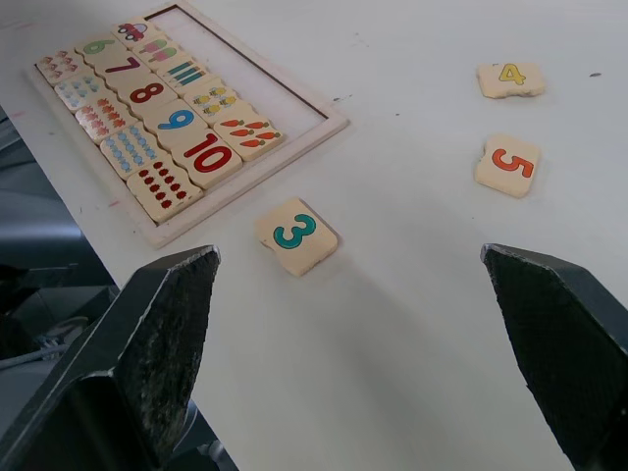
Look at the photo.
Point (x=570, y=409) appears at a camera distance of 7.0 cm.
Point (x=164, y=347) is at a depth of 6.8 cm.
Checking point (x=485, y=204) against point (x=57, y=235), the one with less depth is point (x=485, y=204).
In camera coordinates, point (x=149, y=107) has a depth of 23.4 cm.
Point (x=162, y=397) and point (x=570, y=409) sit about 7.4 cm from each other.
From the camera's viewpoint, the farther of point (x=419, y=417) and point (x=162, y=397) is point (x=419, y=417).
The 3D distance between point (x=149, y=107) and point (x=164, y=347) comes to 20.6 cm.
